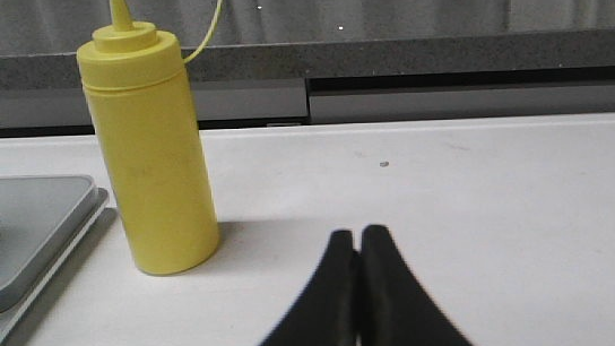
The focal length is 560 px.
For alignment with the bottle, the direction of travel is left.
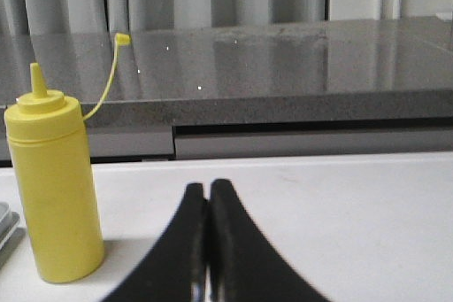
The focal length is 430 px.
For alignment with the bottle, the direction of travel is left.
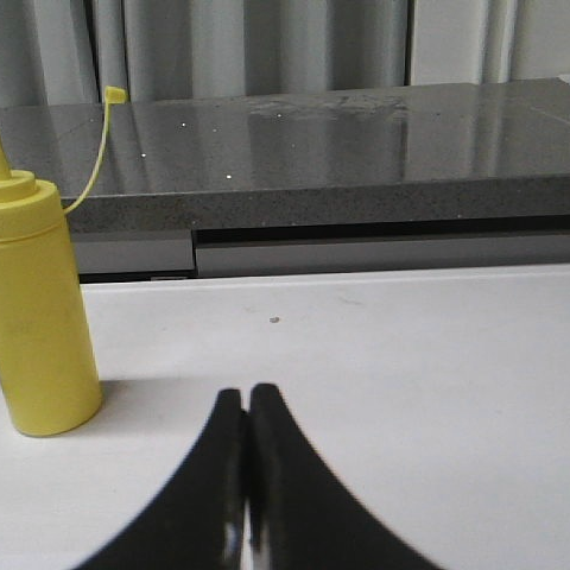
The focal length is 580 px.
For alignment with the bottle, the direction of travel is left.
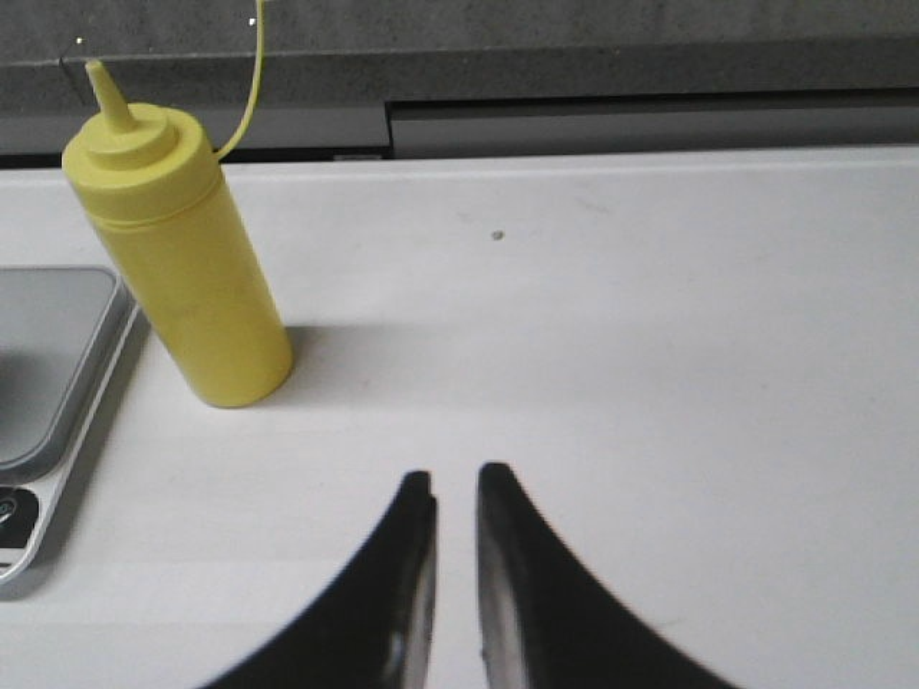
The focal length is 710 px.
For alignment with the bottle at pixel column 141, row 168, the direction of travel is left.
